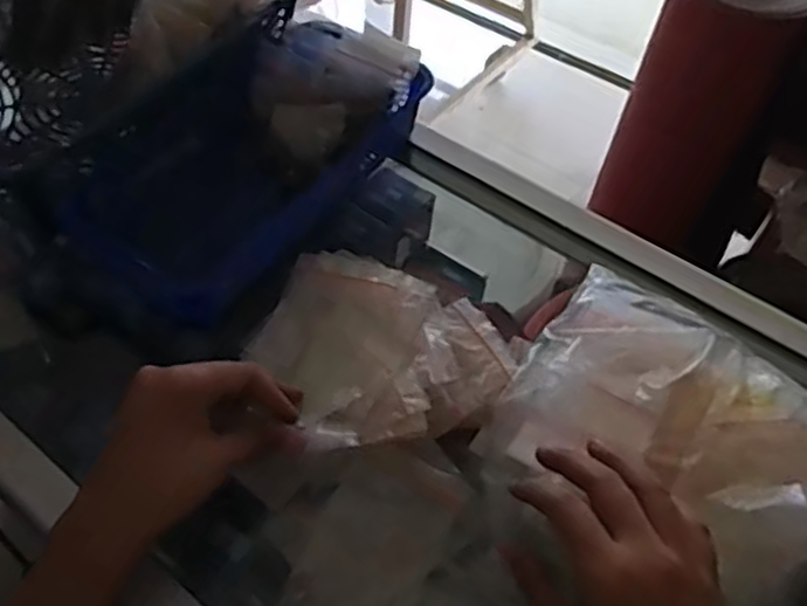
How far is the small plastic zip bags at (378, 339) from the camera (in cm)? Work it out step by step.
Edges: (243, 357), (514, 357)
Actual size ≈ 15.6 cm
Size in pixels = 514 − 243 = 271 px
Focal length ≈ 790 px
Depth = focal length × actual size ÷ size in pixels = 790 × 15.6 ÷ 271 = 45.5 cm
